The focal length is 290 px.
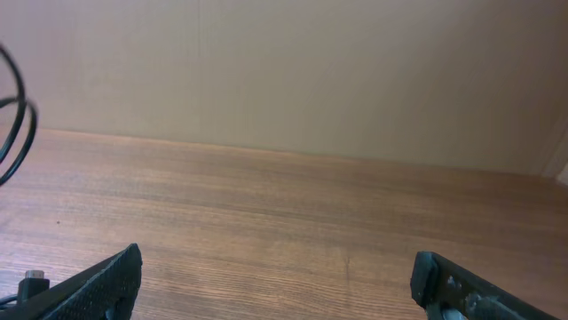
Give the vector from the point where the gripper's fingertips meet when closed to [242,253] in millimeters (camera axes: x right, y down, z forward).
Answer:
(-47, 81, 259)

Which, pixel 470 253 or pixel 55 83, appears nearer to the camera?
pixel 470 253

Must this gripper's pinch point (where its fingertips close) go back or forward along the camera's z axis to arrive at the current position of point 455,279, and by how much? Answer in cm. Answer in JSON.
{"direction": "back", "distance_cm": 1.9}

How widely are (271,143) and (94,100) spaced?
0.404 m

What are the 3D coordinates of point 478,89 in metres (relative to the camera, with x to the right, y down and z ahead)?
(0.382, -0.135, 0.551)

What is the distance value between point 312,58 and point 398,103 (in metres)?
0.194

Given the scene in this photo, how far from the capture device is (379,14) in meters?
0.512

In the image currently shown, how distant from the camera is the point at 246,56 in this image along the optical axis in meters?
0.566

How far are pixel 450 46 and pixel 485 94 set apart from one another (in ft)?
0.403

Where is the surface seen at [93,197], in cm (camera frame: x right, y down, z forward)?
(-28.7, 5.9, 43.7)

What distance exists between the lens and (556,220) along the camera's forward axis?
463 mm

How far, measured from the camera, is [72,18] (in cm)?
56.4

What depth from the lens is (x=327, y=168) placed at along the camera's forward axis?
0.579 meters

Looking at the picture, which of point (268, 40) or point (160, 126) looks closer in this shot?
point (268, 40)

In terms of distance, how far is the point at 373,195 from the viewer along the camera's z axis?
0.499 m

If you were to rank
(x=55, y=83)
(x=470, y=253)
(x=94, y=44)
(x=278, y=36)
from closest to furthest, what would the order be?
(x=470, y=253) < (x=278, y=36) < (x=94, y=44) < (x=55, y=83)

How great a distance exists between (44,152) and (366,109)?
2.113 feet

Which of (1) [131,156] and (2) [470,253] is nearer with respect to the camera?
(2) [470,253]

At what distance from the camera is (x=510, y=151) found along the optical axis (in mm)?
597

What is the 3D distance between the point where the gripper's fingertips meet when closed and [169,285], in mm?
260

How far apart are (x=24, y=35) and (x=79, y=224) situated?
18.73 inches

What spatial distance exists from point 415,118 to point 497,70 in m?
0.163

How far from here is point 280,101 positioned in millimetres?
599

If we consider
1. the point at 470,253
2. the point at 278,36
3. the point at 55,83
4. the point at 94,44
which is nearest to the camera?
the point at 470,253

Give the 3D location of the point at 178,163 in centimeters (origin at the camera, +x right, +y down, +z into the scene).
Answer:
(-19.8, 0.7, 55.7)

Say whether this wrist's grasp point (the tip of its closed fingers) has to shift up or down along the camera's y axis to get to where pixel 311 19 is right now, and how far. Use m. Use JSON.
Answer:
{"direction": "up", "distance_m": 0.292}

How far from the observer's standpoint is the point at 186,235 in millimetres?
377
